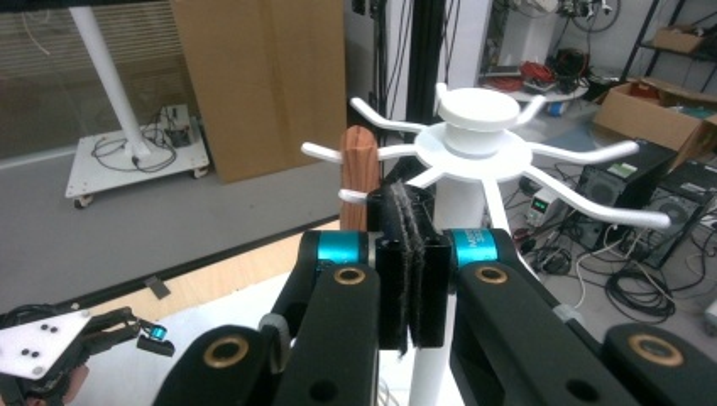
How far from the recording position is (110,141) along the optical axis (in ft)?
7.038

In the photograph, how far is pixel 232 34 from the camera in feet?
5.067

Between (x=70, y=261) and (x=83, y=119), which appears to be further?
(x=83, y=119)

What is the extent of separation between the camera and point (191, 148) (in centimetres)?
206.3

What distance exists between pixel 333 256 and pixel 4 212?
7.930ft

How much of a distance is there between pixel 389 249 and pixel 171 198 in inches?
78.19

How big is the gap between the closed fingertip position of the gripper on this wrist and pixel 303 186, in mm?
1805

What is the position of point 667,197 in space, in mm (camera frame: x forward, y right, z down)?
(1277, 1080, -18)

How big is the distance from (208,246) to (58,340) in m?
1.317

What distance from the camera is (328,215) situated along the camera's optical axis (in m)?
1.718

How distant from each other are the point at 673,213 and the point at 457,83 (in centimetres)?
140.2

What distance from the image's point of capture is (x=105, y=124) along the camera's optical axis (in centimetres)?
225.7

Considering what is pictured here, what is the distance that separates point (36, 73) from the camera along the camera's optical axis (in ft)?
6.479

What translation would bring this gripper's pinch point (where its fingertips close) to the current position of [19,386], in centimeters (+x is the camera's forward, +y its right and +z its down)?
(20.0, -29.7, 15.0)

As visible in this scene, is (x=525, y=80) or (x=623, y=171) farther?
(x=525, y=80)

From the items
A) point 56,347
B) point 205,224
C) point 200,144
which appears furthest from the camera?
point 200,144

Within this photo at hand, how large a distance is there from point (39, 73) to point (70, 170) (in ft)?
1.745

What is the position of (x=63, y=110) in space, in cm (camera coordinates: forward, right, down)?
(212.0, -171.9, -53.2)

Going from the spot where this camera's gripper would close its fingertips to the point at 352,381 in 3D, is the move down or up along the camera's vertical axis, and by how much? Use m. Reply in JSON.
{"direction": "down", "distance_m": 0.017}

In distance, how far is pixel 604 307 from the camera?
1.301m

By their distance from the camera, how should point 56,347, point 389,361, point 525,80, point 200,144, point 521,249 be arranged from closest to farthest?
1. point 56,347
2. point 389,361
3. point 521,249
4. point 200,144
5. point 525,80

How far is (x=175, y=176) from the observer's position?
197.7 centimetres

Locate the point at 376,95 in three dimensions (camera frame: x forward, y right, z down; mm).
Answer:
(2135, 101, -619)

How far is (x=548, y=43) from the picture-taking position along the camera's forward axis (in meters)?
2.567

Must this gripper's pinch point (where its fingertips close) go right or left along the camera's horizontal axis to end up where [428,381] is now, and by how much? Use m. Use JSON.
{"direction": "right", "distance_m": 0.033}

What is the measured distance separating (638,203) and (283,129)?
1.578 metres

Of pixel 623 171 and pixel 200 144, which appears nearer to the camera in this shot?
pixel 623 171
